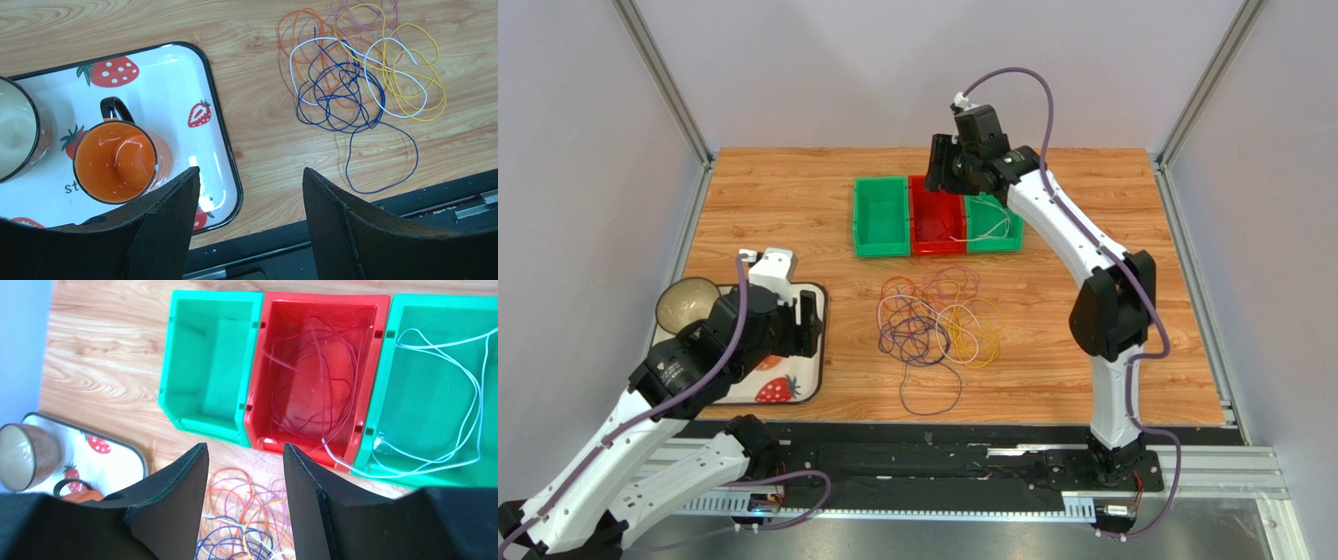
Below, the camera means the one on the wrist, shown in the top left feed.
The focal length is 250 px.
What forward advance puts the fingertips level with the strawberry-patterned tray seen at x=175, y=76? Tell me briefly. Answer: Close to 22 cm.
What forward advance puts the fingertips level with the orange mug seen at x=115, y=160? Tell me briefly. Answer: Close to 11 cm.
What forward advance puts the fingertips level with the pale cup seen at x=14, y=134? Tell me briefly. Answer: Close to 14 cm.
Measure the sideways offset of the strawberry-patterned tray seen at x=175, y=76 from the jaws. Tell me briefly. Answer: It's 11 cm left.
